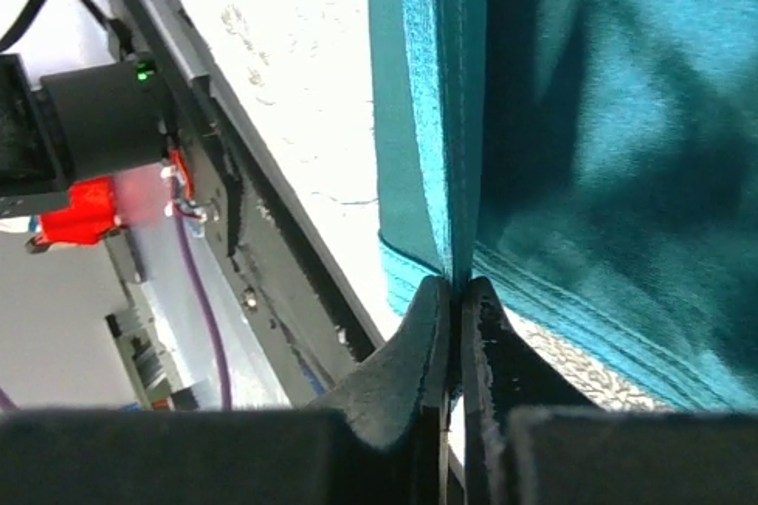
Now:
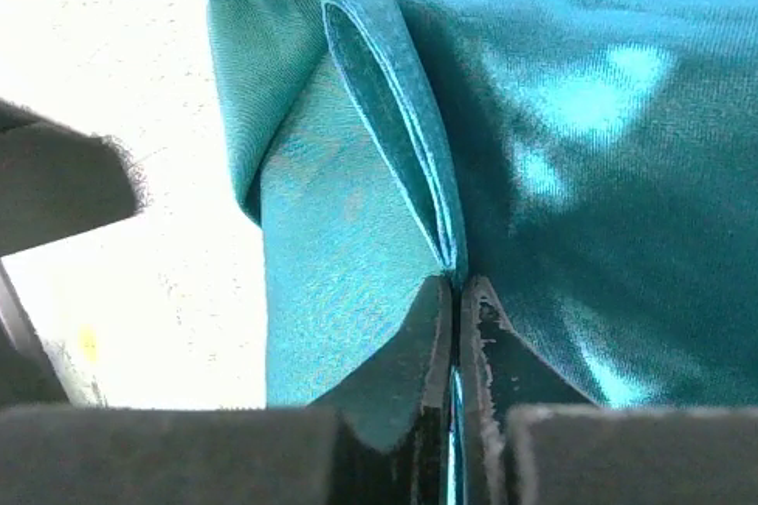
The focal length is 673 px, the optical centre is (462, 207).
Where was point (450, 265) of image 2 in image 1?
moved
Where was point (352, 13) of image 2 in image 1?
out of view
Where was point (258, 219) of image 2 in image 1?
out of view
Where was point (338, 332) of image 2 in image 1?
out of view
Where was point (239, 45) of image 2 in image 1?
out of view
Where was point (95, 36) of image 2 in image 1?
out of view
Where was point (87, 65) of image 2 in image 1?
out of view
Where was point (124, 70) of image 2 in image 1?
out of view
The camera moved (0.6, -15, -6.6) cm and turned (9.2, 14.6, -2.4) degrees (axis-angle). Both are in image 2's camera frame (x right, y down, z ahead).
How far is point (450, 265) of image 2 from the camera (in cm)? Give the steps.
Match in image 1: it moved, so can't triangulate
Estimated depth ≈ 13.5 cm
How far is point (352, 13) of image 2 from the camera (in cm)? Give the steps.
Match in image 1: out of view, so can't triangulate
Estimated depth ≈ 12.5 cm
